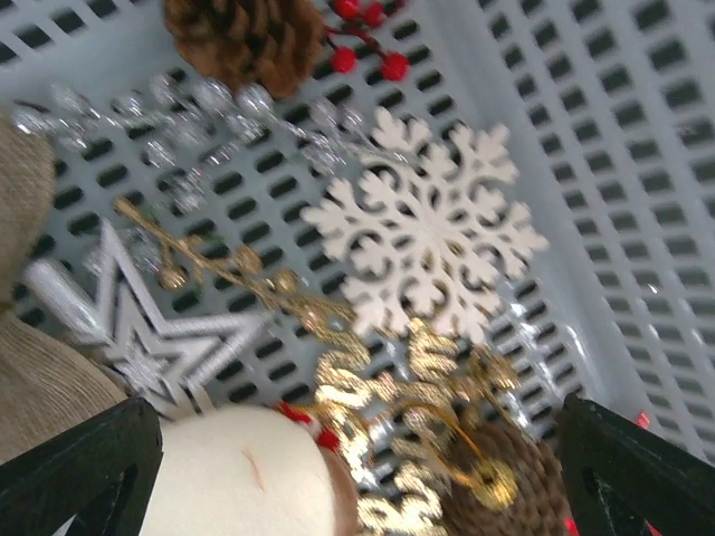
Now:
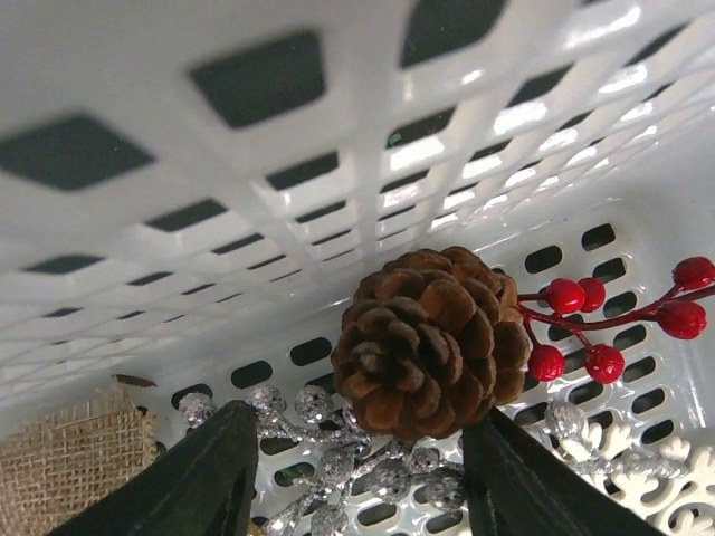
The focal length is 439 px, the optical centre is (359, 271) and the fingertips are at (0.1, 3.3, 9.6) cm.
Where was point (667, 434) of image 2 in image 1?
[456, 125]
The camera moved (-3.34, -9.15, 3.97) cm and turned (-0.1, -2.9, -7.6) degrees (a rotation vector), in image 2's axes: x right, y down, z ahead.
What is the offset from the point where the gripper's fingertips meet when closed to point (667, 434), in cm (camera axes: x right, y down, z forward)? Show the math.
Same point in image 1: (456, 125)
Lens distortion: small
Without the rotation = (456, 125) rotated by (0.1, 2.9, 7.6) degrees = (498, 138)
Shift in y = 138 - 434 = -296 px
Pixels from centre = 138 - 271 = -133 px
Depth = (focal length × move down - pixels from centre × move ahead) / shift = (439 × (-9.15) - (-133) × 3.97) / (-296) = (-4016.85 - (-528.01)) / (-296) = -3488.84 / (-296) = 11.8 cm
Right of the camera ≈ 8.4 cm
Down from the camera ≈ 4.5 cm
From the fingertips = (right, down, depth) - fingertips = (8.4, 4.5, 11.8) - (0.1, 3.3, 9.6) = (8.3, 1.2, 2.2) cm
Between the fingers? no
